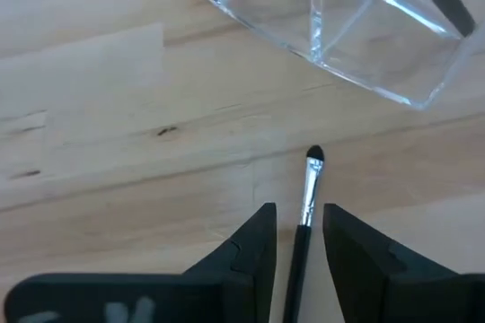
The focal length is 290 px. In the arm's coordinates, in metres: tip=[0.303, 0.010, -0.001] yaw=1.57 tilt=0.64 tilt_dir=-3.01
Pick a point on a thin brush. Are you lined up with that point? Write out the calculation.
Thin brush: pixel (308, 194)
Going straight down, the gripper lands at: (300, 216)
Gap right in the picture: about 0.004 m
Gap up in the picture: about 0.009 m
Picture right, in the arm's axes = (cos(yaw), sin(yaw)) = (cos(1.57), sin(1.57)) = (0.001, 1.000)
Picture up, in the arm's axes = (-sin(yaw), cos(yaw)) = (-1.000, 0.001)
Move = gap right * picture right + gap up * picture up = 0.004 * (0.001, 1.000) + 0.009 * (-1.000, 0.001) = (-0.009, 0.004) m
New position = tip + move = (0.303, 0.010) + (-0.009, 0.004) = (0.294, 0.014) m
Distance to move = sqrt((-0.009)^2 + 0.004^2) = 0.010 m
Lined up (within 0.02 m)? 0.010 < 0.02, so yes
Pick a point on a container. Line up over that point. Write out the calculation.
Container: pixel (378, 45)
Going straight down, the gripper lands at: (300, 216)
Gap right in the picture: about 0.041 m
Gap up in the picture: about 0.083 m
Picture right, in the arm's axes = (cos(yaw), sin(yaw)) = (cos(1.57), sin(1.57)) = (0.001, 1.000)
Picture up, in the arm's axes = (-sin(yaw), cos(yaw)) = (-1.000, 0.001)
Move = gap right * picture right + gap up * picture up = 0.041 * (0.001, 1.000) + 0.083 * (-1.000, 0.001) = (-0.083, 0.041) m
New position = tip + move = (0.303, 0.010) + (-0.083, 0.041) = (0.220, 0.051) m
Distance to move = sqrt((-0.083)^2 + 0.041^2) = 0.093 m
Lined up before the move (within 0.02 m)? 0.093 >= 0.02, so no
